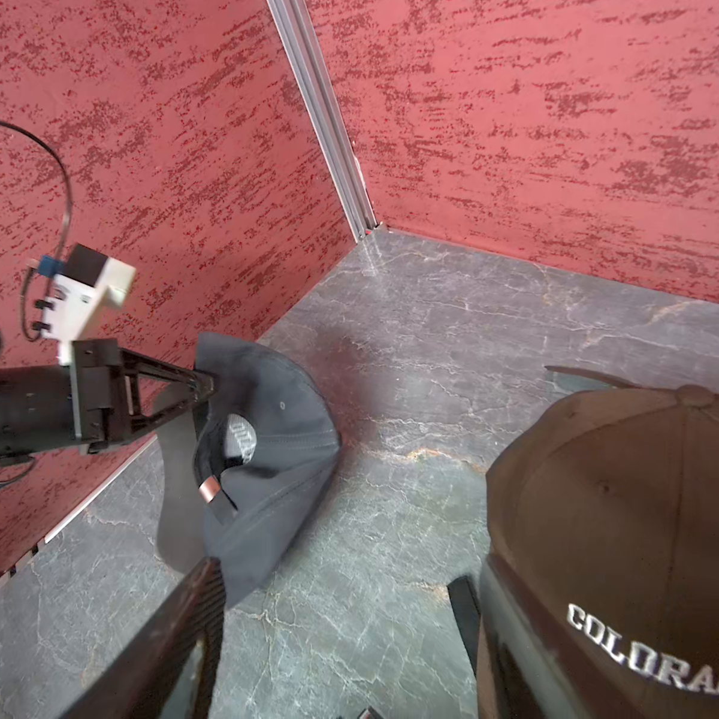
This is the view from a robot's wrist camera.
<question>Is the brown cap @ (x=677, y=532) positioned to the left or right of the gripper in this frame?
A. right
B. left</question>
<answer>A</answer>
<question>Say the depth of the fabric @ (x=274, y=488).
A. 132.0 cm
B. 18.0 cm
C. 67.9 cm
D. 35.0 cm</question>
<answer>D</answer>
<question>Left or right of the claw is the fabric @ (x=274, y=488)?
A. right
B. left</question>
<answer>B</answer>
